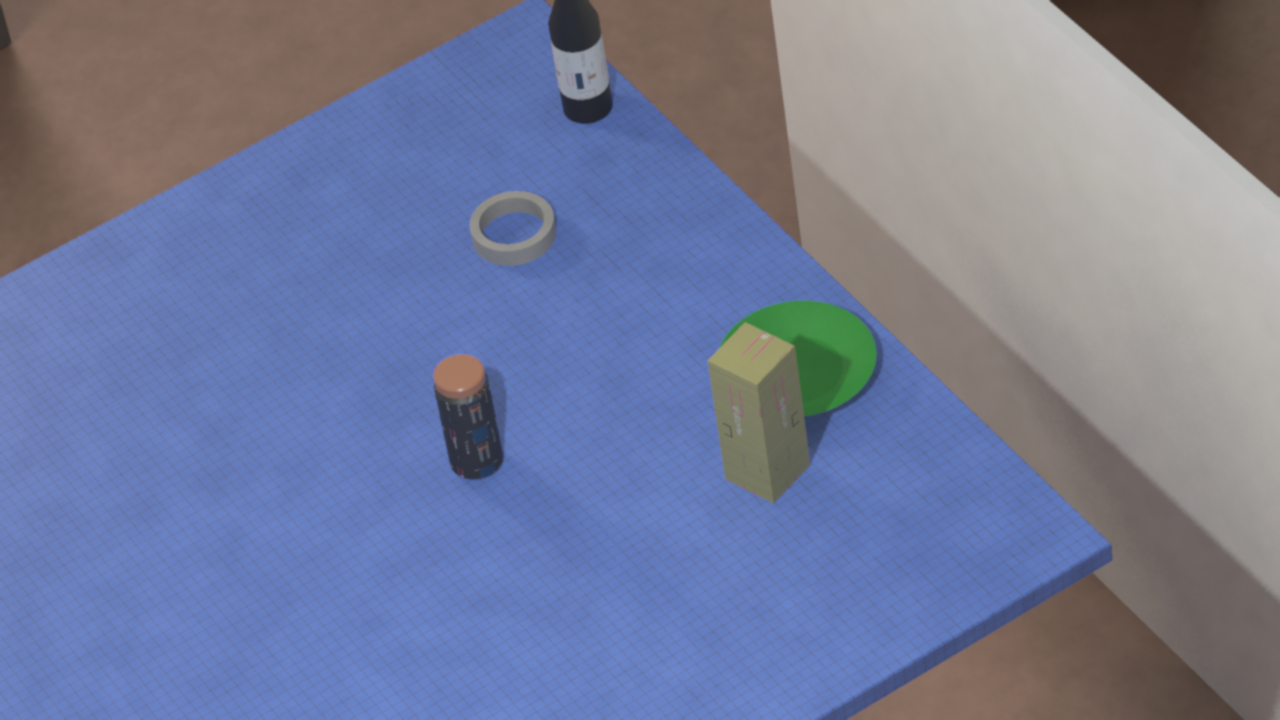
| range pixel (x=835, y=340) to the box located at (x=759, y=412) | 0.3 meters |
| measured depth of the box located at (x=759, y=412) | 5.2 meters |
| pixel (x=835, y=340) depth (from camera) | 5.4 meters |
| lens-to-jar located at (x=467, y=417) distance | 5.3 meters |
| pixel (x=560, y=55) distance from lens | 5.7 meters |
| sensor-to-pixel (x=1057, y=295) distance | 5.8 meters |
